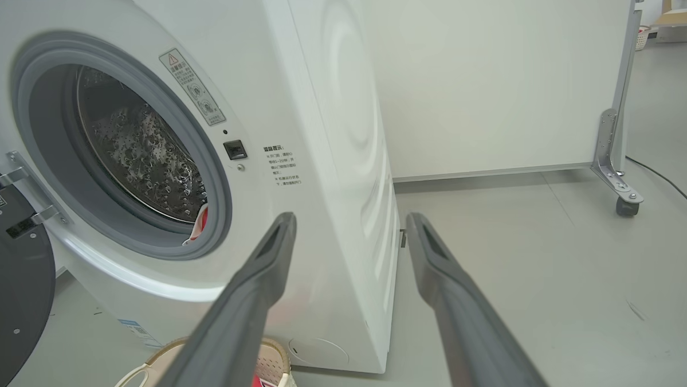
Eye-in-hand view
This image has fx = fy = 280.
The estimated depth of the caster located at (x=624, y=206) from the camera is 67.7 centimeters.
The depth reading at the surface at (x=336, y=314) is 39.8 centimeters.
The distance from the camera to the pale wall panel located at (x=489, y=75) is 75.9 centimeters.
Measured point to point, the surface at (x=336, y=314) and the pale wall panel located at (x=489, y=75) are 72.1 centimeters apart.
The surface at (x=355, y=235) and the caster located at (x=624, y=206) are 73.8 centimeters apart.
